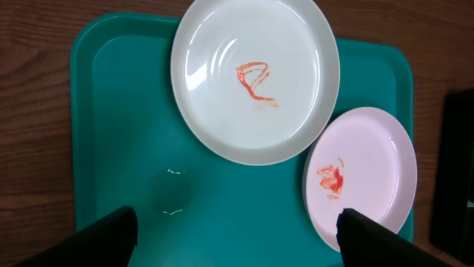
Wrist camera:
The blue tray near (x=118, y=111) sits 18 cm from the gripper's fingertips.
